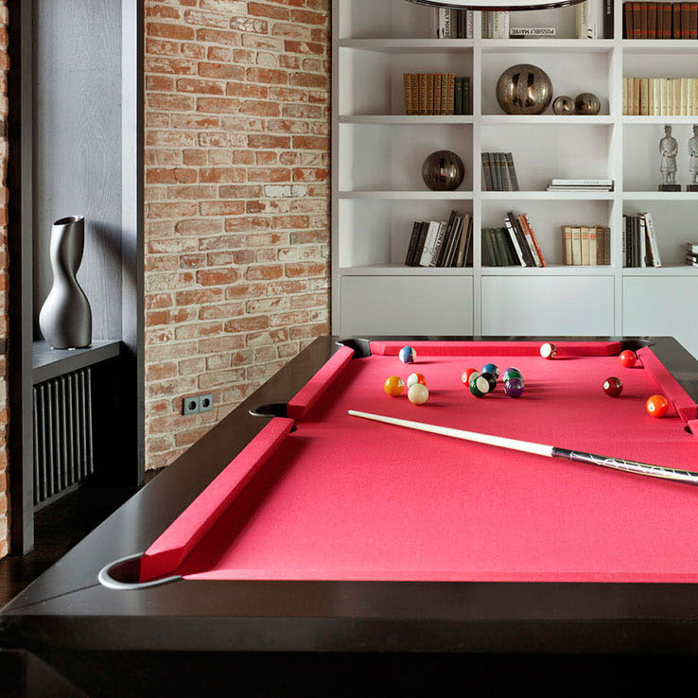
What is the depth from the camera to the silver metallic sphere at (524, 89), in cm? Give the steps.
Edges: (495, 90), (553, 90)
True span across the view ≈ 30.1 cm
Apparent span = 553 - 495 = 58 px
Focal length ≈ 920 px
Distance from the camera = focal length · true span / apparent span = 920 · 30.1 / 58 = 477.4 cm
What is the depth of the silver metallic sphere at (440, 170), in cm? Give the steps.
Edges: (421, 170), (465, 170)
True span across the view ≈ 22.9 cm
Apparent span = 465 - 421 = 44 px
Distance from the camera = focal length · true span / apparent span = 920 · 22.9 / 44 = 478.8 cm
